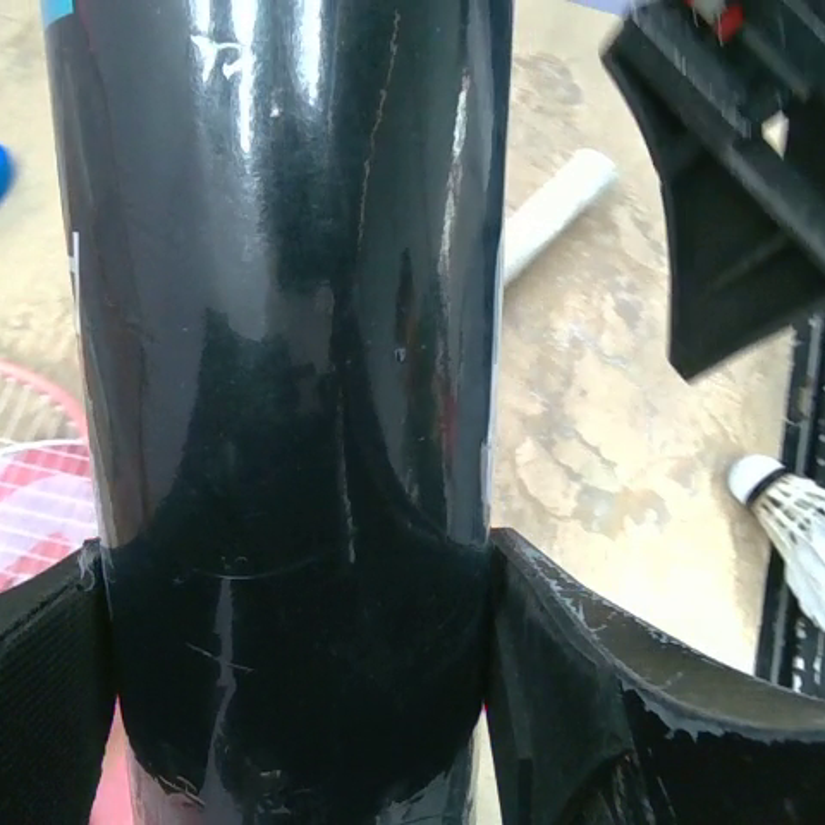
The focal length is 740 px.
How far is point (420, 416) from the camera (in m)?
0.097
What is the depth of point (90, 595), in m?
0.115
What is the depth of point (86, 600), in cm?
11.4
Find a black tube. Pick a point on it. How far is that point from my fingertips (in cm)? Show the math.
Where the fingertips would meet: pixel (322, 544), depth ~ 14.8 cm
Black tube: pixel (282, 129), depth ~ 8.2 cm
Ahead = object depth - fingertip depth = 8.2 - 14.8 = -6.6 cm
Right of the fingertips ~ -0.1 cm
Down from the fingertips ~ -5.7 cm
Straight-line distance = sqrt(ahead**2 + right**2 + down**2) = sqrt((-6.6)**2 + (-0.1)**2 + (-5.7)**2) = 8.7 cm
